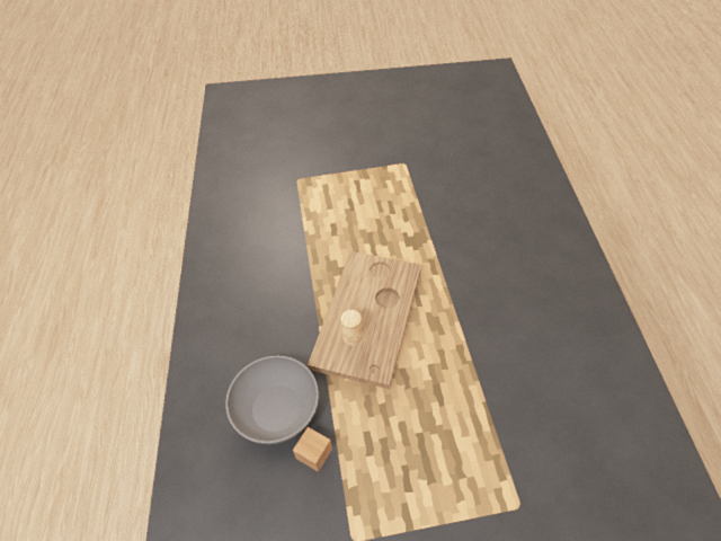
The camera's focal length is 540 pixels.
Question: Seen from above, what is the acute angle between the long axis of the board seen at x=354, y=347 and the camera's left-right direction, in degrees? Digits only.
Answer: 74

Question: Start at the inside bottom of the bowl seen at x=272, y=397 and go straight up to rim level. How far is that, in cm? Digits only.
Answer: 3.6

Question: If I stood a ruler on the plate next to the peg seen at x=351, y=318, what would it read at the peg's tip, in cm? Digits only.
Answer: 5.1

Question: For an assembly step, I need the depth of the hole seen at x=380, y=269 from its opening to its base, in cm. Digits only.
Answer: 0.5

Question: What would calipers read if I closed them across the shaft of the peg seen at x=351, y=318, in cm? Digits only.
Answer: 2.8

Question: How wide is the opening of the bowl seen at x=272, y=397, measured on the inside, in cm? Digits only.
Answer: 11.6

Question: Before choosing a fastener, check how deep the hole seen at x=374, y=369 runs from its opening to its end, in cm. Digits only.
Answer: 0.5

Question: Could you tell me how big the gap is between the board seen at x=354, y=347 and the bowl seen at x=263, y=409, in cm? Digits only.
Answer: 1.9

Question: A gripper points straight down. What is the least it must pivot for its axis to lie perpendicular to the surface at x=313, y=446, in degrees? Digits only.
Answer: 0

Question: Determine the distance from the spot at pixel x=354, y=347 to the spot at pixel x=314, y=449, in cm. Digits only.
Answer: 16.0

